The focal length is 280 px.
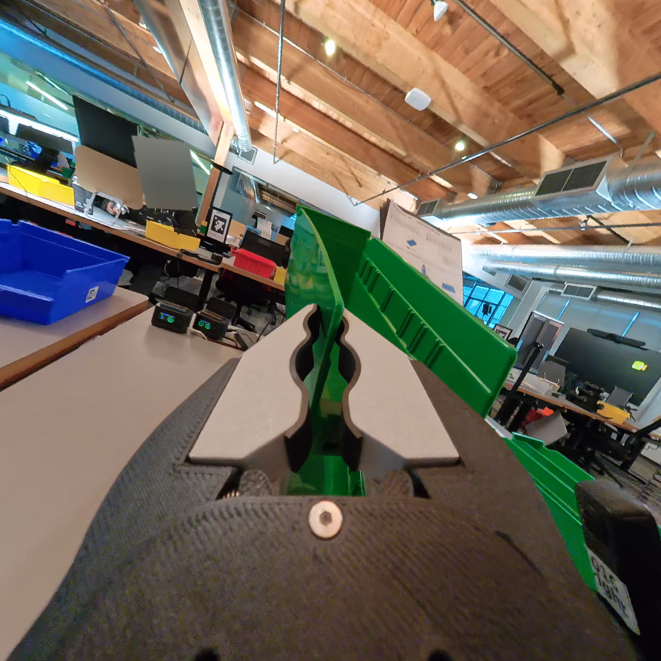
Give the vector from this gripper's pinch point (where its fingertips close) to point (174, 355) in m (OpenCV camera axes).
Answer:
(-0.313, 0.064, 0.403)

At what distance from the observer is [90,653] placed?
0.120 feet

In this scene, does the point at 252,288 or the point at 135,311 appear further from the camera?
the point at 252,288

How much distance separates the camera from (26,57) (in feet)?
16.056

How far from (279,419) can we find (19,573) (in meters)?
0.281

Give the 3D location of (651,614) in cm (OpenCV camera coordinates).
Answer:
(19.3, 17.1, 16.7)

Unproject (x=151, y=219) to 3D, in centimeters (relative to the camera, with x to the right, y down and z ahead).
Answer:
(-133.7, -83.2, 207.3)

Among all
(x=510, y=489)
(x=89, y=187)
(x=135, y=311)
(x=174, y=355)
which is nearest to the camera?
(x=510, y=489)

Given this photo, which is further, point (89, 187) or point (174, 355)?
point (89, 187)

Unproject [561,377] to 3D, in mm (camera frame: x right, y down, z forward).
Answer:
(2995, 604, 3592)

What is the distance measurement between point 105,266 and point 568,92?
4.190m

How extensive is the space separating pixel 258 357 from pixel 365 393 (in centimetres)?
3.9

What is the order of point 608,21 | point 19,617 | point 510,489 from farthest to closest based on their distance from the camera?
point 608,21
point 19,617
point 510,489

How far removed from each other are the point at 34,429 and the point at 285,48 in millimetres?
5049

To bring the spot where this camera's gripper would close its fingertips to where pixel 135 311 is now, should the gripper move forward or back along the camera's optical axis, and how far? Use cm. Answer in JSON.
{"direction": "forward", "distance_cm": 55.1}

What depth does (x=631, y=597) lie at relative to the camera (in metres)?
0.170

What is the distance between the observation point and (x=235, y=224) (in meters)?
3.860

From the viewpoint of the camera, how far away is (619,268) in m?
4.545

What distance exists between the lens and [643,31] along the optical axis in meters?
2.043

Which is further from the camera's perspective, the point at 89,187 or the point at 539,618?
the point at 89,187

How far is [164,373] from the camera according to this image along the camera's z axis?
1.597 ft

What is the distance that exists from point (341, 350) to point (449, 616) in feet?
0.242

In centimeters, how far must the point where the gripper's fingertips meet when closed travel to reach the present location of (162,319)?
62.5

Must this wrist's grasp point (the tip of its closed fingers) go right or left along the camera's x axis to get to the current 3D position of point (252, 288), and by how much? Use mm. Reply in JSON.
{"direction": "left", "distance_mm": 584}

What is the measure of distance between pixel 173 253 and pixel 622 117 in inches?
149.86

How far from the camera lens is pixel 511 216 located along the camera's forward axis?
152.61 inches

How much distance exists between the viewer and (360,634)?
38 mm
